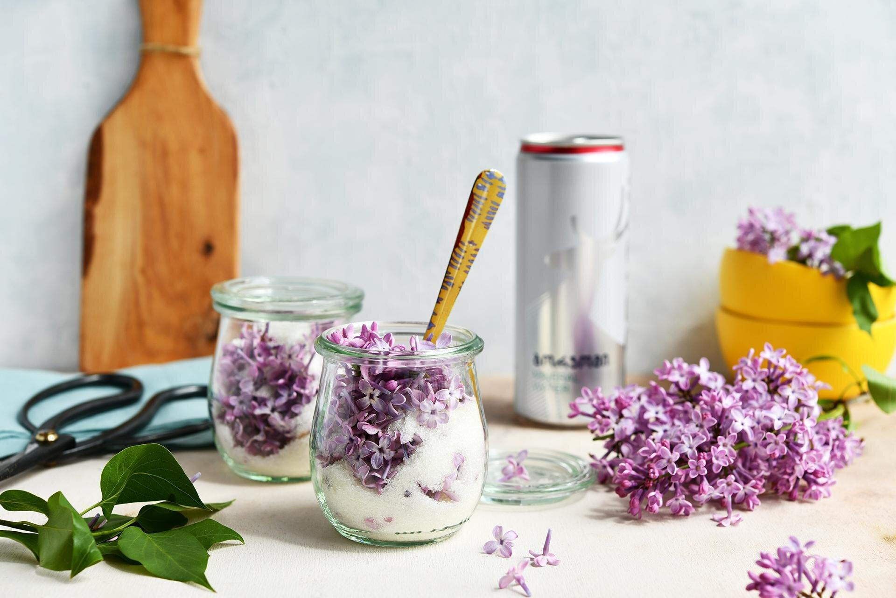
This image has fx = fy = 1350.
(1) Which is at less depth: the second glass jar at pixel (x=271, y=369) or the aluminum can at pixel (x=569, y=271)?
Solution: second glass jar
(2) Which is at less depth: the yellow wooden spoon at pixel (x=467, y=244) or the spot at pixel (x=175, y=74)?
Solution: yellow wooden spoon at pixel (x=467, y=244)
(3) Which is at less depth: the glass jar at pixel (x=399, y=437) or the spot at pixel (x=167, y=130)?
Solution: glass jar at pixel (x=399, y=437)
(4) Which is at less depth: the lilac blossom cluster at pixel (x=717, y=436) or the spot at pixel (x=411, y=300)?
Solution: lilac blossom cluster at pixel (x=717, y=436)
